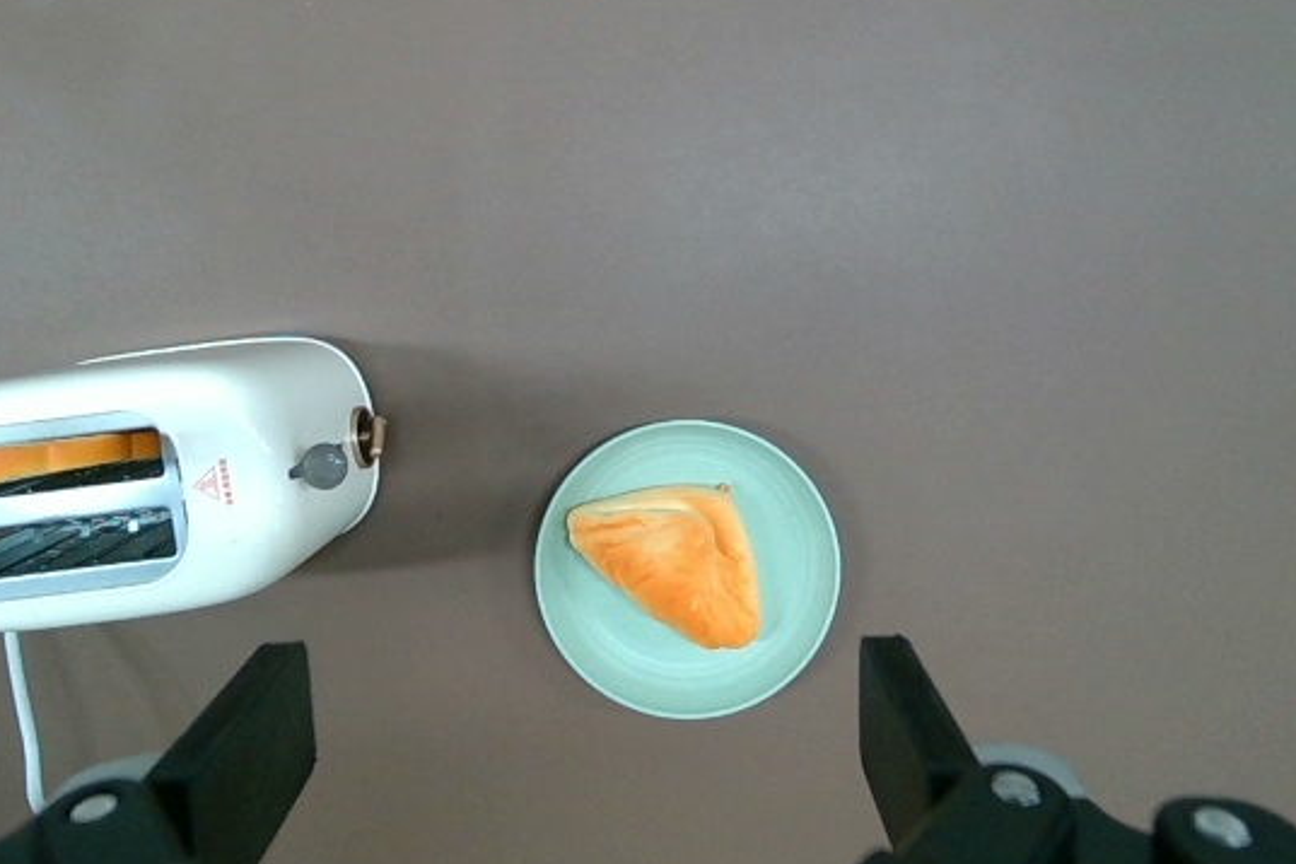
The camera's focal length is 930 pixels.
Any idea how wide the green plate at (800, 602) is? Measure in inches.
8.0 inches

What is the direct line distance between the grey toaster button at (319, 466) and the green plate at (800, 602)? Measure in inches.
12.8 inches

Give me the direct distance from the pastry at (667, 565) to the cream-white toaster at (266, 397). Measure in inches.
10.2 inches

